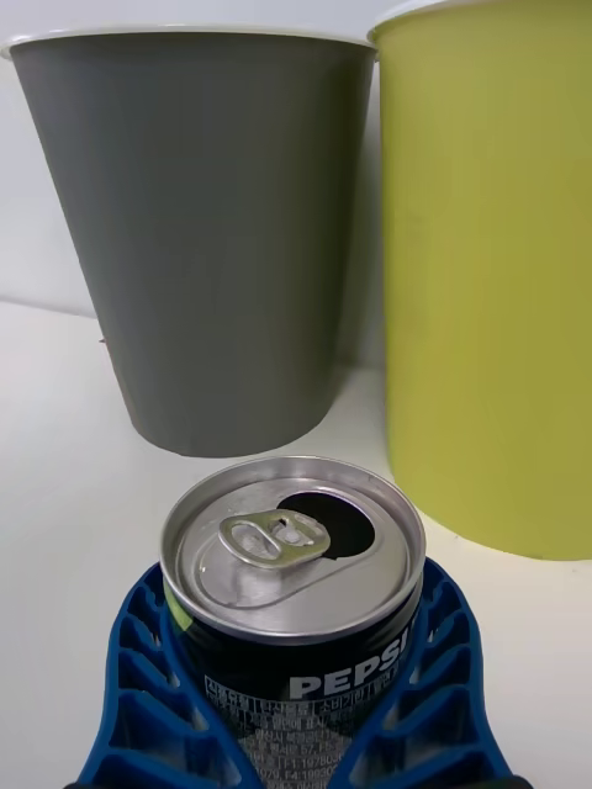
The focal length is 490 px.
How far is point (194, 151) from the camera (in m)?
0.216
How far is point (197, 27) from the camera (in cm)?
18.8
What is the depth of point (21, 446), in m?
0.336
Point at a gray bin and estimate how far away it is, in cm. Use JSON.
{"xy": [209, 220], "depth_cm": 23.7}
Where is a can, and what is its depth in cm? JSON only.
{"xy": [278, 663], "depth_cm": 8.7}
